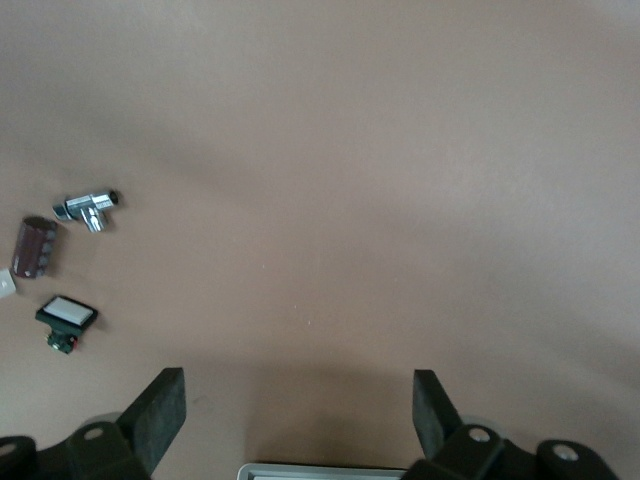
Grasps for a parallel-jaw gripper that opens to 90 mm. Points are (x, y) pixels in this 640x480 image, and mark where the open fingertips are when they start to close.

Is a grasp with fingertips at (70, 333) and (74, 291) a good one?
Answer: Yes

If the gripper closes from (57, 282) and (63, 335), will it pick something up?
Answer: Yes

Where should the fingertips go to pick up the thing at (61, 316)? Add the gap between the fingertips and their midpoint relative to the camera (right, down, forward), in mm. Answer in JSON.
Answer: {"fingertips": [[64, 335], [84, 291]], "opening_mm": 65, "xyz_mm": [-280, 78, 432]}

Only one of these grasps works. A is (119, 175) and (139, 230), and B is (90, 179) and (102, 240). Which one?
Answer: B

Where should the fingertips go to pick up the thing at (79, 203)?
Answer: [[82, 185], [105, 238]]

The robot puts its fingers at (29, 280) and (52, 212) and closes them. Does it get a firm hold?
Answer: Yes

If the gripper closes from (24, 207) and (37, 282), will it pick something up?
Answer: Yes

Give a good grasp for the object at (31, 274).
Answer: [[14, 237], [61, 255]]

